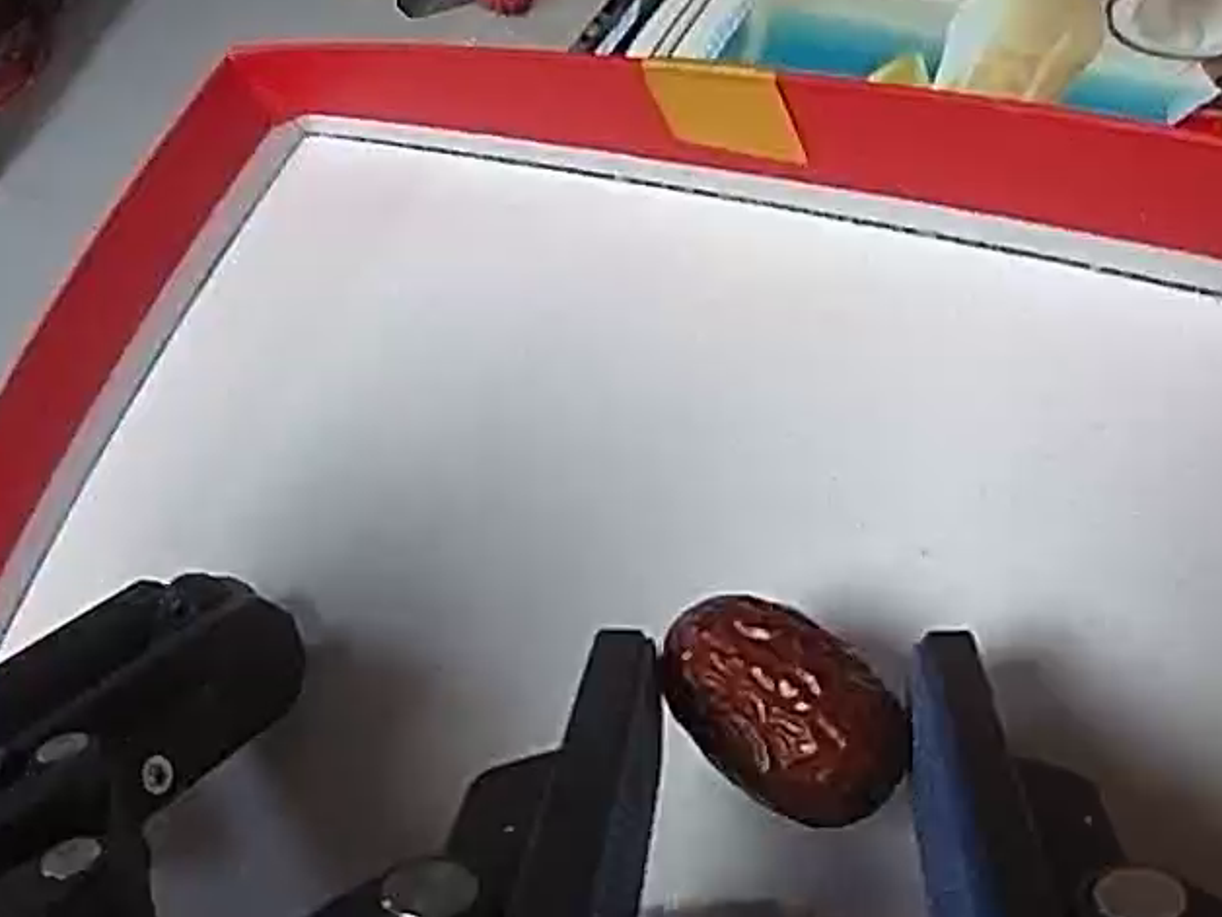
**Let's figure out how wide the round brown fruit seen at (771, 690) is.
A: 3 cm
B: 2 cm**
B

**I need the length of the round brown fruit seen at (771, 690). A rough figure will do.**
3 cm

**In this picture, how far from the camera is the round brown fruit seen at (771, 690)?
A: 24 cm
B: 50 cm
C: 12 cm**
C

